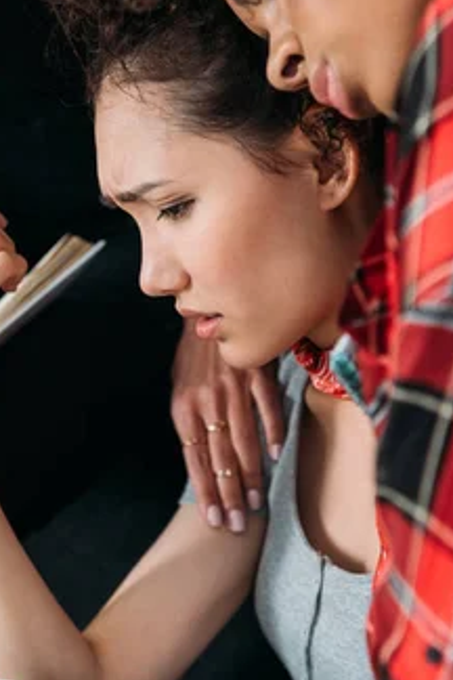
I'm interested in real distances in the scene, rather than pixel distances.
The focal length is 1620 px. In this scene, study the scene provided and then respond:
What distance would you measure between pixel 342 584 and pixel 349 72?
0.49 metres

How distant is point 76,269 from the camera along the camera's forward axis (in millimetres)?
1557

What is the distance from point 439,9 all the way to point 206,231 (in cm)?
48

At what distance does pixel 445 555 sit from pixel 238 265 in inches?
19.4

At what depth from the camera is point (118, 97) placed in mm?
1187

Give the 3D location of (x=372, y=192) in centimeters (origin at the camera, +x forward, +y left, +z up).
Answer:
(117, -10, 11)

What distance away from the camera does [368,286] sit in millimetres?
840

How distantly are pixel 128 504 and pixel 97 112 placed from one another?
66 cm

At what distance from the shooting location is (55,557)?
1.76m

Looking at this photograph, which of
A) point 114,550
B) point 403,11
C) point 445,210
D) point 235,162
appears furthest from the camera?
point 114,550

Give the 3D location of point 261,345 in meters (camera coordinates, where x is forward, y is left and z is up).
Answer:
(1.19, -0.03, 0.00)

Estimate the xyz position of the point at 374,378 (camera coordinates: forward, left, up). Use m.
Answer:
(0.83, -0.08, -0.02)

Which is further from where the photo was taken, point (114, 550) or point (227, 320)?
point (114, 550)

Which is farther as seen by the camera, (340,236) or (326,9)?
(340,236)

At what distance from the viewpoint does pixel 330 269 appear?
3.84 ft

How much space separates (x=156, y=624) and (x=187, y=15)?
0.49m

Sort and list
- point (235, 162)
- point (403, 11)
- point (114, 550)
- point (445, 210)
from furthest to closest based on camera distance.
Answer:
point (114, 550), point (235, 162), point (403, 11), point (445, 210)

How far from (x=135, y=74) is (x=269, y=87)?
0.33ft

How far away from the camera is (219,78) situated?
1.16 metres

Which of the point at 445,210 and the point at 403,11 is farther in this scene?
the point at 403,11

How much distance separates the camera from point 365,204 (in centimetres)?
117

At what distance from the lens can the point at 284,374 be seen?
1.40m

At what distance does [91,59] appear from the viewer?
1.23m
